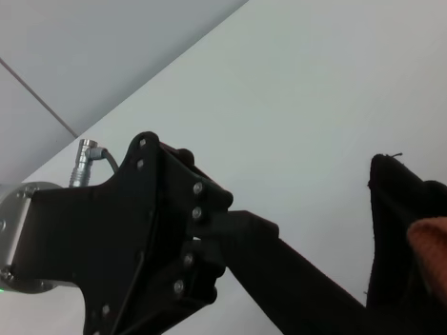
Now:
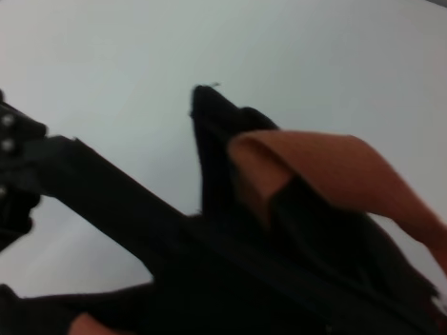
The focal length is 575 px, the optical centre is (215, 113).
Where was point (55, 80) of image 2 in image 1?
[230, 130]
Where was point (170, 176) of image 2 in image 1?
[342, 241]
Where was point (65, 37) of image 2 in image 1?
[241, 88]
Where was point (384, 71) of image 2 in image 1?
out of view
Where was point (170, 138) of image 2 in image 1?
[343, 199]
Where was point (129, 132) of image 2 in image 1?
[300, 189]
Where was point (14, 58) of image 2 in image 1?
[194, 107]
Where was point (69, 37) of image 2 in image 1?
[244, 88]
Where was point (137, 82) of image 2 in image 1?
[310, 136]
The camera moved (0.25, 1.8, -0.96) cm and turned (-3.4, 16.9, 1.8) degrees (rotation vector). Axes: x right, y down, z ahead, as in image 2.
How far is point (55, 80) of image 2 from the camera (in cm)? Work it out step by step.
Same point in image 1: (230, 130)
Lens distortion: small
Without the rotation = (230, 130) rotated by (3.4, -16.9, -1.8) degrees = (57, 98)
Disparity in y = 98 - 80 = 18 px
Pixels from centre = 98 - 113 = -15 px
Depth = (focal length * move down - pixels from centre * move ahead) / disparity = (575 * 1.8 - (-15) * (-0.96)) / 18 = (1035 - 14.4) / 18 = 1020.6 / 18 = 56.7 cm
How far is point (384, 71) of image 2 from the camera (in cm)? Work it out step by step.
Same point in image 1: out of view, so can't triangulate
Depth: about 46.3 cm
